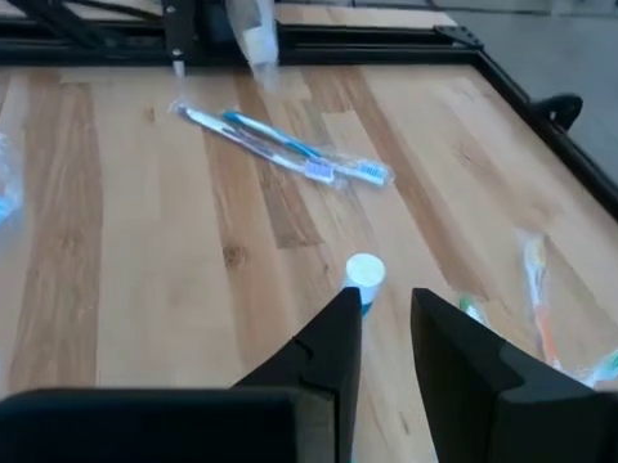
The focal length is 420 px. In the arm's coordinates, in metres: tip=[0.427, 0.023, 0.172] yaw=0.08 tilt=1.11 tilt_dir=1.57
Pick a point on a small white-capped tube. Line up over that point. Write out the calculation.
Small white-capped tube: pixel (363, 273)
Going straight down, the gripper lands: below the picture
Error right in the picture: about 0.013 m
Error up in the picture: about 0.080 m
Picture right, in the arm's axes = (cos(yaw), sin(yaw)) = (cos(0.08), sin(0.08)) = (0.997, 0.080)
Picture up, in the arm's axes = (-sin(yaw), cos(yaw)) = (-0.080, 0.997)
Move = error right * picture right + error up * picture up = 0.013 * (0.997, 0.080) + 0.080 * (-0.080, 0.997) = (0.007, 0.081) m
Target = tip + move = (0.427, 0.023) + (0.007, 0.081) = (0.434, 0.104) m
Distance to move = sqrt(0.007^2 + 0.081^2) = 0.081 m
Lined up already (within 0.02 m)? 0.081 >= 0.02, so no
